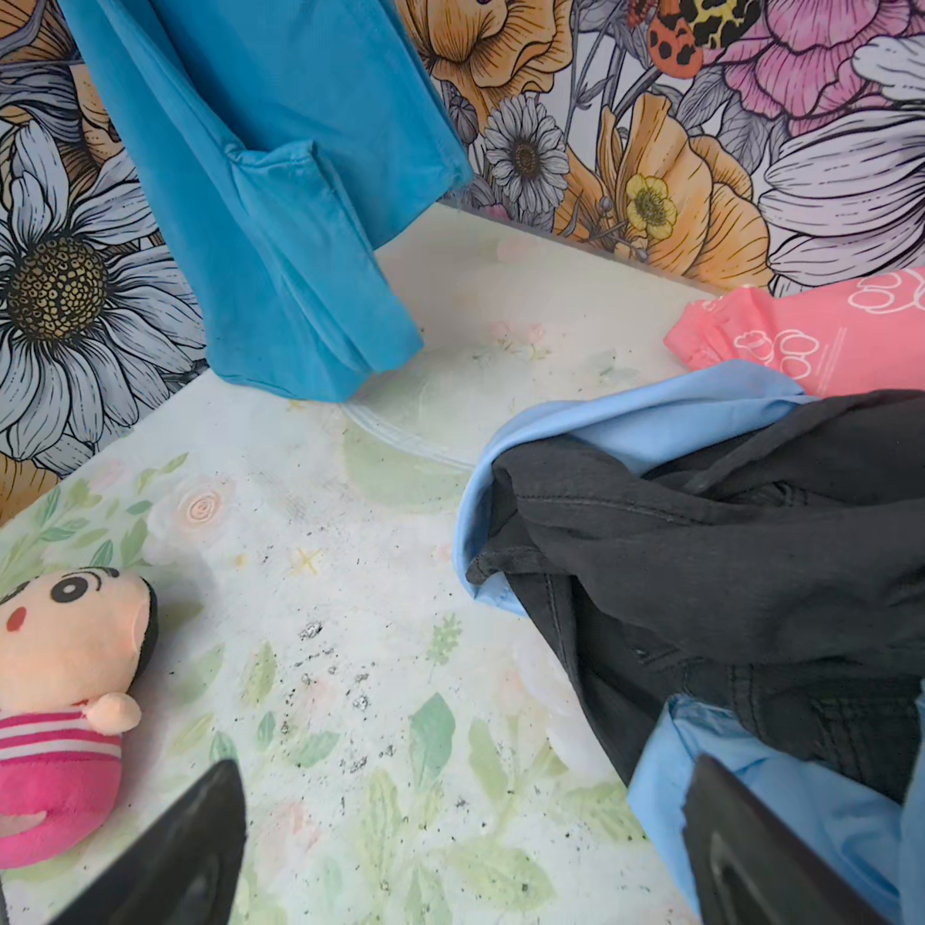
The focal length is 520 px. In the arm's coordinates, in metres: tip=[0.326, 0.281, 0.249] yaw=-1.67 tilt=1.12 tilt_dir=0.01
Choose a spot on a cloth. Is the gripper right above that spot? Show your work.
Cloth: at (255, 68)
Where the gripper would land: (559, 860)
Offset right in the image ≈ -0.130 m
Offset up in the image ≈ 0.389 m
Image right, in the arm's axes = (cos(yaw), sin(yaw)) = (cos(-1.67), sin(-1.67)) = (-0.099, -0.995)
Image up, in the arm's axes = (-sin(yaw), cos(yaw)) = (0.995, -0.099)
Move = offset right × image right + offset up × image up = -0.130 × (-0.099, -0.995) + 0.389 × (0.995, -0.099) = (0.400, 0.091) m
New position = tip + move = (0.326, 0.281) + (0.400, 0.091) = (0.726, 0.372) m
Distance to move = √(0.400² + 0.091²) = 0.410 m
Lined up (within 0.02 m)? 0.410 ≥ 0.02, so no
